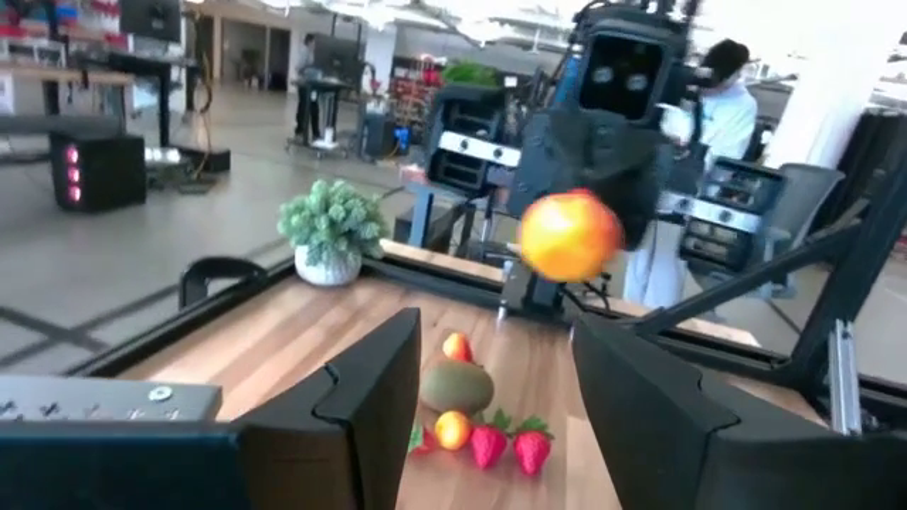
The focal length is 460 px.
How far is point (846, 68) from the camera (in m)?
3.279
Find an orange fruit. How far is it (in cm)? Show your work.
Pixel: (451, 425)
Endpoints: (453, 411), (453, 449)
Apparent size = 449 - 411 = 38 px
True size ≈ 3.2 cm
Depth = focal length · true size / apparent size = 460 · 3.2 / 38 = 38.7 cm
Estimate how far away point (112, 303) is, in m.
2.129
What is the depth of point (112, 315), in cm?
204.4
